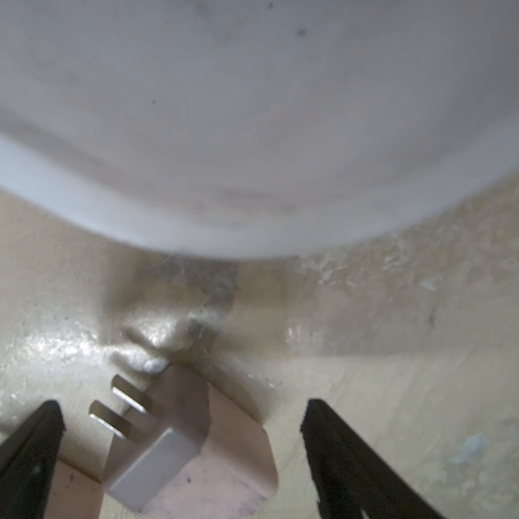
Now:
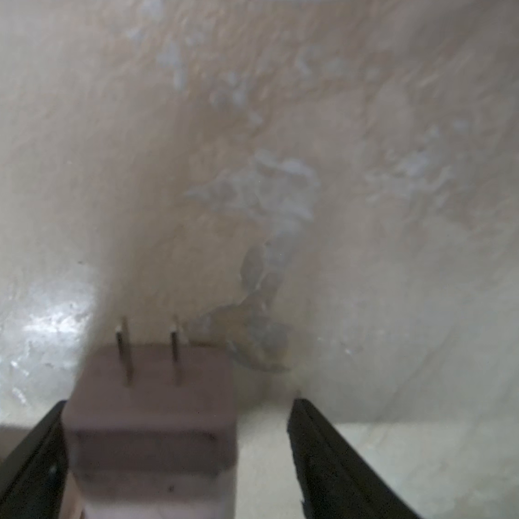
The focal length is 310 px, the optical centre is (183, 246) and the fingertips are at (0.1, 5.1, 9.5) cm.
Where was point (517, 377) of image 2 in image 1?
[401, 404]
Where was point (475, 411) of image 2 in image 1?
[374, 432]
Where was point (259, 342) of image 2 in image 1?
[204, 377]
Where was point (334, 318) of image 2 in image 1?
[258, 360]
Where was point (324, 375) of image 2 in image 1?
[256, 403]
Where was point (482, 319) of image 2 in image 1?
[368, 360]
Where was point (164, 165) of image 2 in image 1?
[128, 251]
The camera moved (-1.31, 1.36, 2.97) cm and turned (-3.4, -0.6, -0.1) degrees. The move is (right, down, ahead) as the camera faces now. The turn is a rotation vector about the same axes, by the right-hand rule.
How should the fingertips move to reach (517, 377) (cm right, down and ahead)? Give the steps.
Match in image 1: (401, 404)
Lens distortion: small
Corrected for the turn = (401, 404) rotated by (3.4, 0.6, 0.1) degrees = (399, 383)
Shift in x = 399 - 517 = -118 px
Pixels from centre = 399 - 183 = 216 px
Depth = (focal length * move right - pixels from centre * move ahead) / shift = (310 * (-1.31) - 216 * 2.97) / (-118) = (-406.1 - 641.52) / (-118) = -1047.62 / (-118) = 8.9 cm
Right of the camera ~ 9.6 cm
Down from the camera ~ 3.5 cm
From the fingertips = (right, down, depth) - fingertips = (9.6, 3.5, 8.9) - (0.1, 5.1, 9.5) = (9.5, -1.6, -0.6) cm
Between the fingers? no
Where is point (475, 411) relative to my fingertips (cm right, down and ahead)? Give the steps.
Match in image 1: (374, 432)
Lens distortion: small
Corrected for the turn = (374, 432) rotated by (3.4, 0.6, 0.1) degrees = (372, 409)
Shift in x = 372 - 475 = -103 px
Pixels from centre = 372 - 183 = 189 px
Depth = (focal length * move right - pixels from centre * move ahead) / shift = (310 * (-1.31) - 189 * 2.97) / (-103) = (-406.1 - 561.33) / (-103) = -967.43 / (-103) = 9.4 cm
Right of the camera ~ 8.9 cm
Down from the camera ~ 4.7 cm
From the fingertips = (right, down, depth) - fingertips = (8.9, 4.7, 9.4) - (0.1, 5.1, 9.5) = (8.8, -0.4, -0.1) cm
Between the fingers? no
